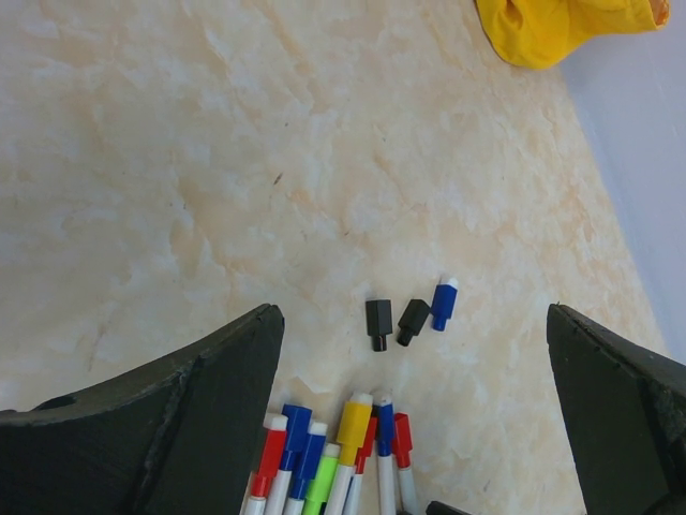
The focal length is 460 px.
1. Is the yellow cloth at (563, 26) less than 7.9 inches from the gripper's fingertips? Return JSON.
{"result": false}
